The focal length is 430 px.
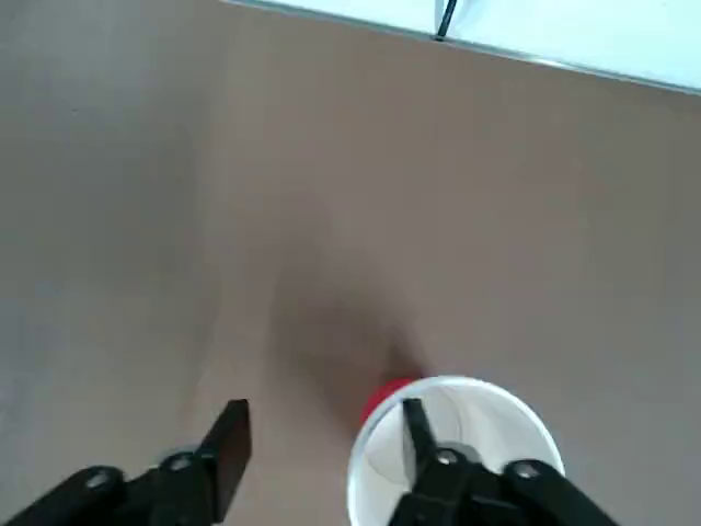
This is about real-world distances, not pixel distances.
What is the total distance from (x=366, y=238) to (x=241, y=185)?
0.251 feet

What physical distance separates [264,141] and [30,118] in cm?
13.1

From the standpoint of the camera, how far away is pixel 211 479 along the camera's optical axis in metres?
0.109

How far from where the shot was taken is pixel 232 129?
0.801 feet

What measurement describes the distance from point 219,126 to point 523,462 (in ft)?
0.737

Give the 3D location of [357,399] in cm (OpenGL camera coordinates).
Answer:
(0.3, -7.2, -22.7)

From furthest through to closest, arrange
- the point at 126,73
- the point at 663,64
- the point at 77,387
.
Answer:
the point at 663,64, the point at 126,73, the point at 77,387

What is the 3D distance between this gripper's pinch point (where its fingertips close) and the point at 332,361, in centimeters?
7.3

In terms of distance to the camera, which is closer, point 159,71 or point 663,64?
point 159,71

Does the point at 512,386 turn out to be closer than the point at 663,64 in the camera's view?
Yes

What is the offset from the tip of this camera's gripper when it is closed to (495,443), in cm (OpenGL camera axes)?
(6.8, -1.9, -1.9)

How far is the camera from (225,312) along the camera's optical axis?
0.229 metres

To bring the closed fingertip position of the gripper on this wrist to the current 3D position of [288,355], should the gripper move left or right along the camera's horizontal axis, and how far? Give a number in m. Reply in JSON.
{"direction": "left", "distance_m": 0.025}

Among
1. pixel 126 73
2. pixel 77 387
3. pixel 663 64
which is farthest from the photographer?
pixel 663 64

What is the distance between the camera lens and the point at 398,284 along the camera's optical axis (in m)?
0.237

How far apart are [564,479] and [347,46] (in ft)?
0.816

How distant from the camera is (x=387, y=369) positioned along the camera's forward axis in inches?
9.07

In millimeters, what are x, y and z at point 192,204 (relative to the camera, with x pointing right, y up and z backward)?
(-89, 34, -236)

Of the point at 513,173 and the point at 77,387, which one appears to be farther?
the point at 513,173

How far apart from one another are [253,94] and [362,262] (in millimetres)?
118

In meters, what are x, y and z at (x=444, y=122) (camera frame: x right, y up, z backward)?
(0.055, 0.086, -0.255)

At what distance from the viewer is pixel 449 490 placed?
90mm

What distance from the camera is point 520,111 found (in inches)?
10.21

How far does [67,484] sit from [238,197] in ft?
0.546

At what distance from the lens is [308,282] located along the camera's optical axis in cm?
23.4

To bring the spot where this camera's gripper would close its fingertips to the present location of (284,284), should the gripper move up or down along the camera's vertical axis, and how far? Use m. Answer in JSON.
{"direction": "up", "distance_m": 0.044}

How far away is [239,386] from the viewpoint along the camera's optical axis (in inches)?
8.80
